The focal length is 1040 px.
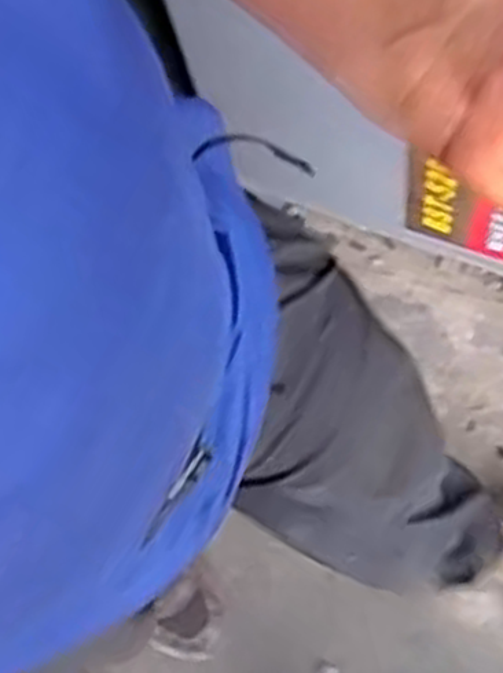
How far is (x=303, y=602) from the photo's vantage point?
135.9cm

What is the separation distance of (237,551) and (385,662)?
229mm

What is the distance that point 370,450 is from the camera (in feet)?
2.99

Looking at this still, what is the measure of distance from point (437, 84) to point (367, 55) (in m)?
0.03

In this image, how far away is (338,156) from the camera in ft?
4.56

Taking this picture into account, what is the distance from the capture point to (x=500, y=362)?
1.42 m

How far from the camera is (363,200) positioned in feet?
4.67

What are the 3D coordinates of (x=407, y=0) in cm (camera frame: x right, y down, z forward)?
(4.6, -9.9, 29.7)

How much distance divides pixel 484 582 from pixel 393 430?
1.614 feet

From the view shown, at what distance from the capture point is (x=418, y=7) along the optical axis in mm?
295

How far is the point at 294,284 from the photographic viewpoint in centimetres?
69.0

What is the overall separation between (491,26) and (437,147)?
0.05 metres

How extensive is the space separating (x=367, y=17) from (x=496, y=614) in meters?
1.11

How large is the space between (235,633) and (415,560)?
0.33 metres

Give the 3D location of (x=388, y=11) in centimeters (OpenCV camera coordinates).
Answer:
(4.1, -9.7, 30.2)

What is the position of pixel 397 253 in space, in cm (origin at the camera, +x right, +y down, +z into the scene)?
(20.9, -11.8, 146.7)

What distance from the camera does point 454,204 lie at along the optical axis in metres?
1.32

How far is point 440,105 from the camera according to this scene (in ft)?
0.99
